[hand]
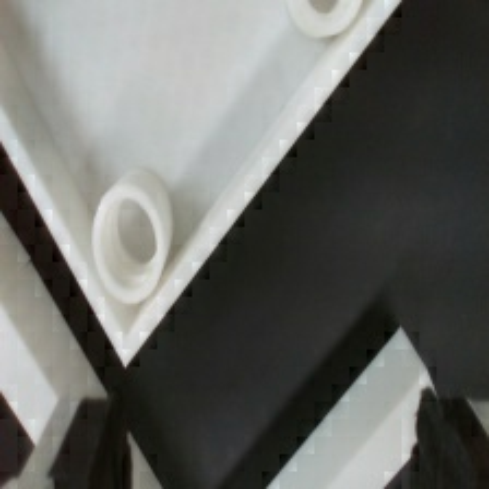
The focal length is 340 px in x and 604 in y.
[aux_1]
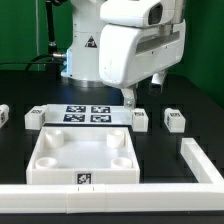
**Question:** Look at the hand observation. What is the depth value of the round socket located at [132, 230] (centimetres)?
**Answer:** It's about 18.8 cm away.

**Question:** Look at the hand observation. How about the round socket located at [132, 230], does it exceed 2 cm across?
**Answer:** yes

